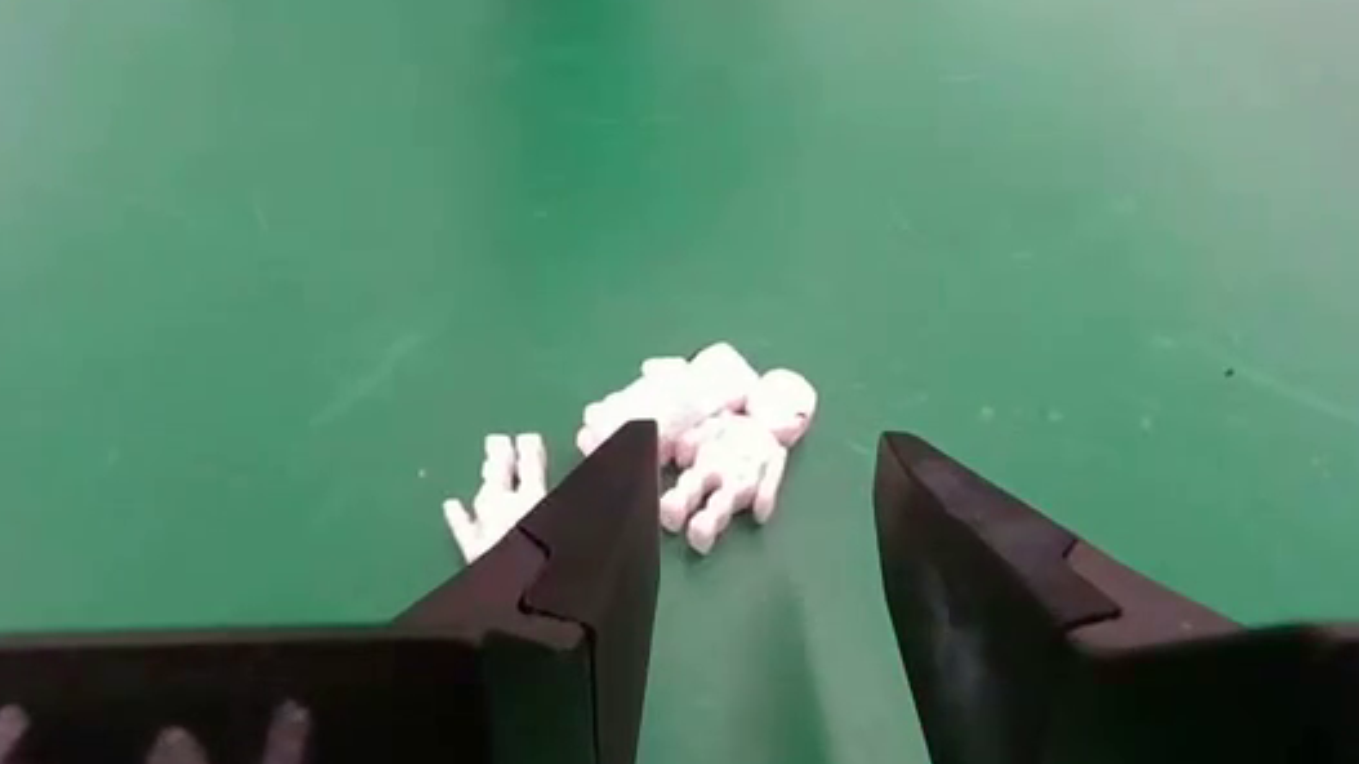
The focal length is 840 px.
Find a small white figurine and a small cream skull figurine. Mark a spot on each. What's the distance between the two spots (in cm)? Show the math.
Small white figurine: at (511, 491), depth ≈ 13.9 cm
Small cream skull figurine: at (736, 447), depth ≈ 14.5 cm
Gap in the image plane ≈ 3.8 cm
Depth gap = 14.5 - 13.9 = 0.6 cm
Distance = √(gap in the image plane² + depth gap²) = √(3.8² + 0.6²) = 3.8 cm
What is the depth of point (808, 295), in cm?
17.6
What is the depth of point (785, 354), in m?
0.17
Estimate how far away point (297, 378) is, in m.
0.16
